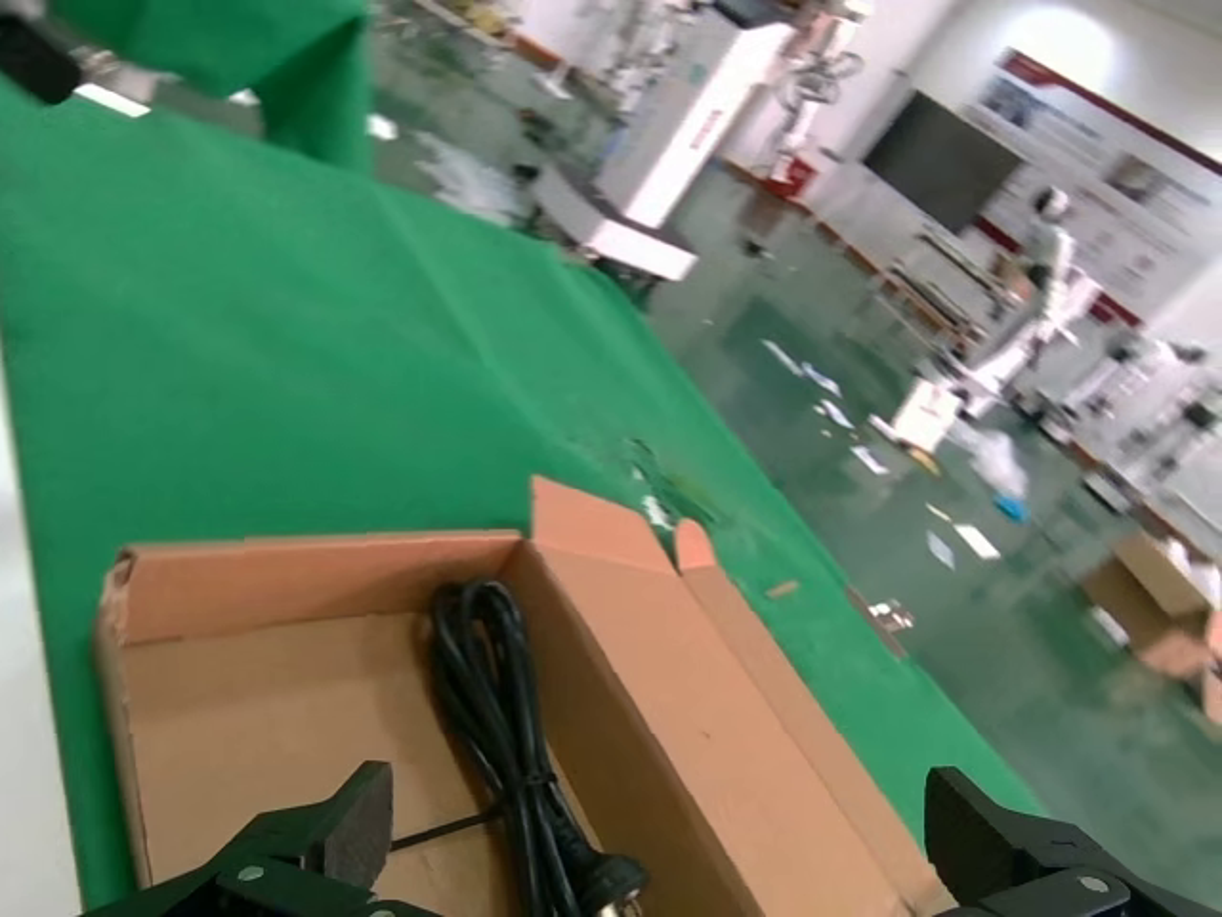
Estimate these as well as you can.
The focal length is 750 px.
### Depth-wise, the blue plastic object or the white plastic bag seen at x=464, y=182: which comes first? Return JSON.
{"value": "white plastic bag"}

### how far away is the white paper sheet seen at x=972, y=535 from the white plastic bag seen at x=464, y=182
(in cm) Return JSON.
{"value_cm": 279.4}

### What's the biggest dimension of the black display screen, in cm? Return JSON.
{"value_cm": 96.3}

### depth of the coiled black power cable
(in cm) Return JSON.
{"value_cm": 32.9}

